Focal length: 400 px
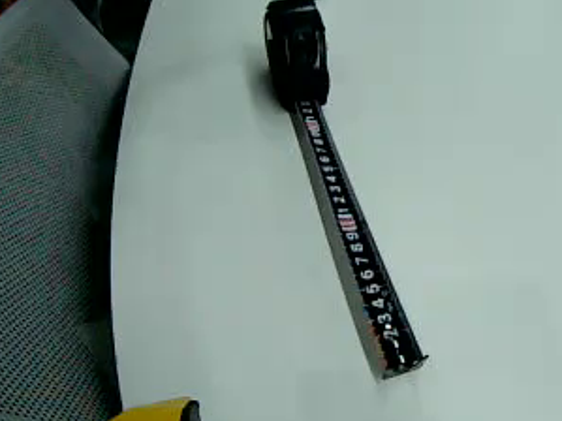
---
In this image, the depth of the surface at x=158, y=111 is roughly 0.375 m.
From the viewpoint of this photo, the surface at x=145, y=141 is 0.351 m away.
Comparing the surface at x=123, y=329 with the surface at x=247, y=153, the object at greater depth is the surface at x=247, y=153.
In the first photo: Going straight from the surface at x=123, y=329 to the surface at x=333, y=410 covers 0.148 m.
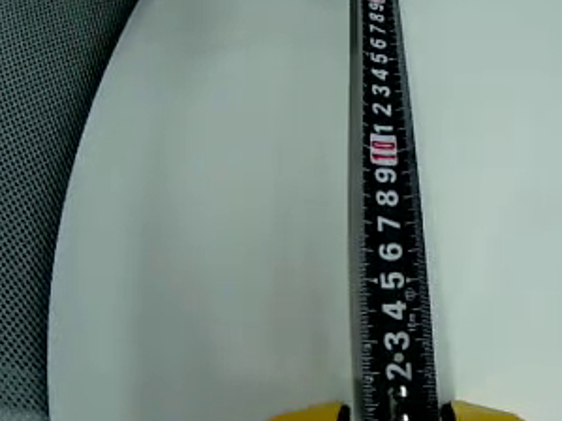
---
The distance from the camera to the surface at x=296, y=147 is 0.169 m.
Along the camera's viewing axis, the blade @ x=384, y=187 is 0.139 m out.
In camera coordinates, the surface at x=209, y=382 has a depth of 0.143 m.
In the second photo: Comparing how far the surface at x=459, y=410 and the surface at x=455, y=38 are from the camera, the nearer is the surface at x=459, y=410.
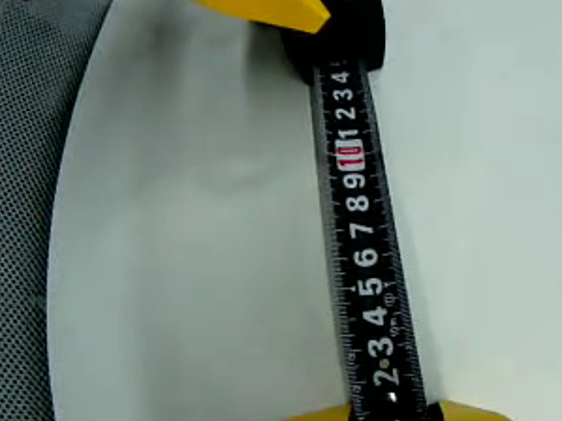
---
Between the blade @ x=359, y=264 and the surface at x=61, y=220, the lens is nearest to the blade @ x=359, y=264.
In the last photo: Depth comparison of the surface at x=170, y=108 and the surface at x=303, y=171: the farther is the surface at x=170, y=108.
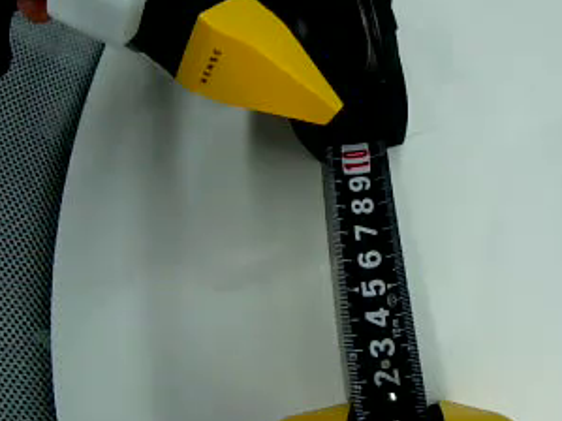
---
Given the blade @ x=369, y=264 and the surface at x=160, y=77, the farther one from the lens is the surface at x=160, y=77.
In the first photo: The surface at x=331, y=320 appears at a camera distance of 0.232 m.
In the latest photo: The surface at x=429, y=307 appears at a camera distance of 0.126 m.
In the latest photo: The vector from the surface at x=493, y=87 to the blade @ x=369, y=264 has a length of 0.097 m.
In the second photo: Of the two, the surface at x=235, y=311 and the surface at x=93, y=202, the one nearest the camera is the surface at x=235, y=311.
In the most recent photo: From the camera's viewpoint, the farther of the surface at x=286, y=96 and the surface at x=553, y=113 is the surface at x=553, y=113.
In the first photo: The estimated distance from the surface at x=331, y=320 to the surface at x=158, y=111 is 0.265 m.
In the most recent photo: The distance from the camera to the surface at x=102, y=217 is 0.198 m.
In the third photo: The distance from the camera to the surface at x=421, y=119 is 0.151 m.
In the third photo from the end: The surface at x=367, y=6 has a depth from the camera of 0.180 m.
